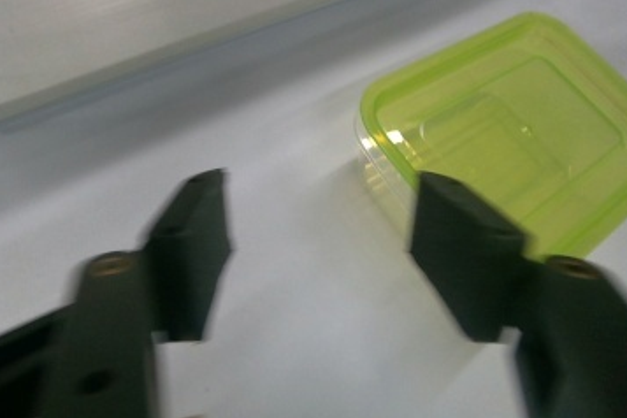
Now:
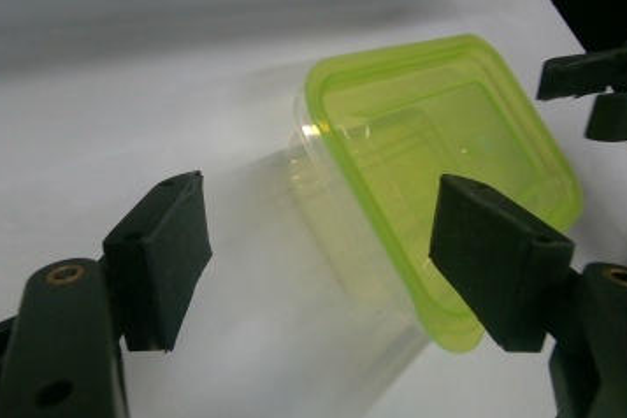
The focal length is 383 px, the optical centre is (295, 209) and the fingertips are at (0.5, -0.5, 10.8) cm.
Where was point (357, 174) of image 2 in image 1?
[412, 173]
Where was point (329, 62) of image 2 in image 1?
[379, 81]
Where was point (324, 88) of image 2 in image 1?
[376, 105]
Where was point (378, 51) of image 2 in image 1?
[425, 59]
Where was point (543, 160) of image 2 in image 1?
out of view
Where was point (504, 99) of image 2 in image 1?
[575, 64]
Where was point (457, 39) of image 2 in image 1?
[513, 20]
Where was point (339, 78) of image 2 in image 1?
[391, 92]
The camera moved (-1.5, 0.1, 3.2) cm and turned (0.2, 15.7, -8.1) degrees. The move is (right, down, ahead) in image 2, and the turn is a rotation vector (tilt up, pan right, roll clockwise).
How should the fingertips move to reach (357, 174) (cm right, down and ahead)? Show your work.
Match in image 1: (412, 173)
Lens distortion: small
Corrected for the turn = (412, 173) rotated by (-0.2, -15.7, 8.1) degrees = (307, 185)
Disparity in x = 307 - 357 = -50 px
Pixels from centre = 307 - 295 = 12 px
Depth = (focal length · move right - pixels from centre · move ahead) / disparity = (383 · (-1.5) - 12 · 3.2) / (-50) = (-574.5 - 38.4) / (-50) = -612.9 / (-50) = 12.3 cm
Right of the camera = (x - centre x) · depth / focal length = (357 - 295) · 12.3 / 383 = 2.0 cm
Down from the camera = (y - centre y) · depth / focal length = (174 - 209) · 12.3 / 383 = -1.1 cm
From the fingertips = (right, down, depth) - fingertips = (2.0, -1.1, 12.3) - (0.5, -0.5, 10.8) = (1.5, -0.6, 1.5) cm
If I closed now, would that point be between the fingertips? no
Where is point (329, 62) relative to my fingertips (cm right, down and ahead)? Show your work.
Match in image 1: (379, 81)
Lens distortion: small
Corrected for the turn = (379, 81) rotated by (-0.2, -15.7, 8.1) degrees = (290, 91)
Disparity in x = 290 - 329 = -39 px
Pixels from centre = 290 - 295 = -5 px
Depth = (focal length · move right - pixels from centre · move ahead) / disparity = (383 · (-1.5) - (-5) · 3.2) / (-39) = (-574.5 - (-16)) / (-39) = -558.5 / (-39) = 14.3 cm
Right of the camera = (x - centre x) · depth / focal length = (329 - 295) · 14.3 / 383 = 1.3 cm
Down from the camera = (y - centre y) · depth / focal length = (62 - 209) · 14.3 / 383 = -5.5 cm
From the fingertips = (right, down, depth) - fingertips = (1.3, -5.5, 14.3) - (0.5, -0.5, 10.8) = (0.8, -5.0, 3.5) cm
If I closed now, would that point be between the fingertips? no
